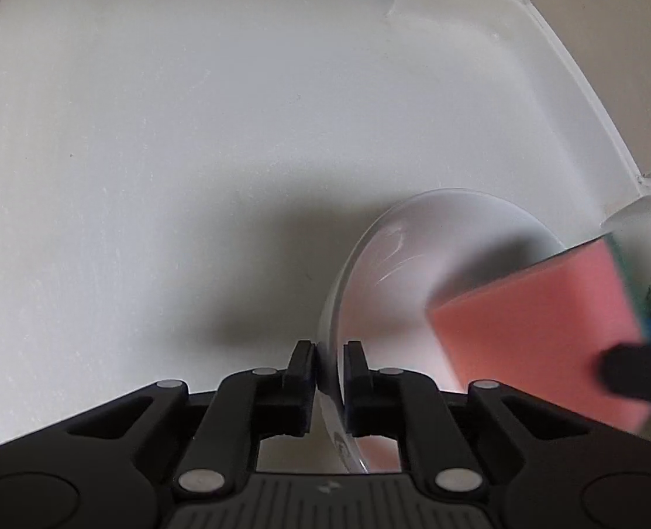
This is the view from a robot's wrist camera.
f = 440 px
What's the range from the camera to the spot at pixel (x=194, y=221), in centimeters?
Roughly 26 cm from the viewpoint.
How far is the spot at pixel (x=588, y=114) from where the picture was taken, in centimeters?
Around 39 cm.
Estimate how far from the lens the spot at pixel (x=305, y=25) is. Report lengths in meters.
I'd estimate 0.36 m.
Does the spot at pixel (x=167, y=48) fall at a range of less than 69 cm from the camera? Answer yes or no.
Yes.
